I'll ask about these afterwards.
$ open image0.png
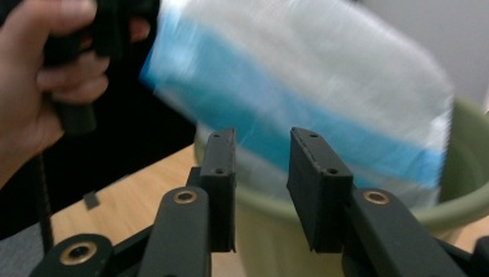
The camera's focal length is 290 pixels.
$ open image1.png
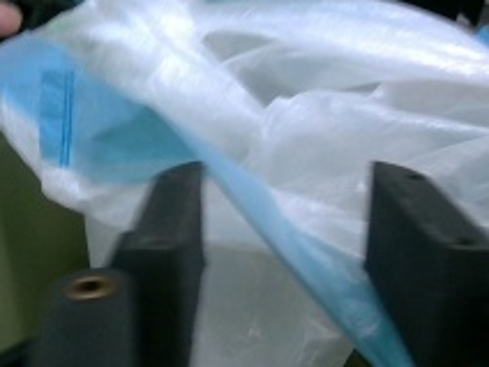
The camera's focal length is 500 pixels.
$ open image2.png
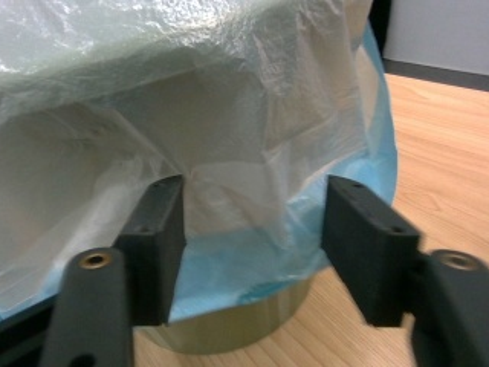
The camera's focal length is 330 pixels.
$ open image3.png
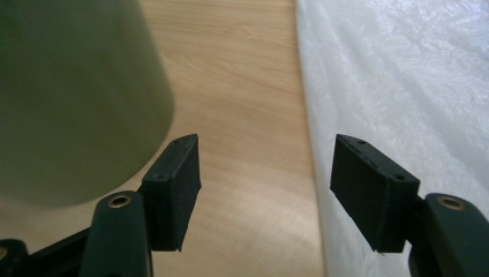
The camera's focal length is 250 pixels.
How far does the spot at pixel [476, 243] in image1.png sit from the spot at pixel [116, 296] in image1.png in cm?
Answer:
~5.0 centimeters
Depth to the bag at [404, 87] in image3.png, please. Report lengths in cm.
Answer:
~21.2 centimeters
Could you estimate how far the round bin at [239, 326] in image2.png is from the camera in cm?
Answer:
~19.7 centimeters
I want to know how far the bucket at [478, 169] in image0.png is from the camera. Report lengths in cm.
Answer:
~20.1 centimeters
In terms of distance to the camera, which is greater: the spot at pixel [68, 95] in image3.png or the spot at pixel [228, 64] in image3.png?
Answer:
the spot at pixel [228, 64] in image3.png
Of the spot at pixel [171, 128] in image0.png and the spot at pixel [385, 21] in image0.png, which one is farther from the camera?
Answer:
the spot at pixel [385, 21] in image0.png
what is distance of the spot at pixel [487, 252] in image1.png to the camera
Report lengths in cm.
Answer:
~7.1 centimeters
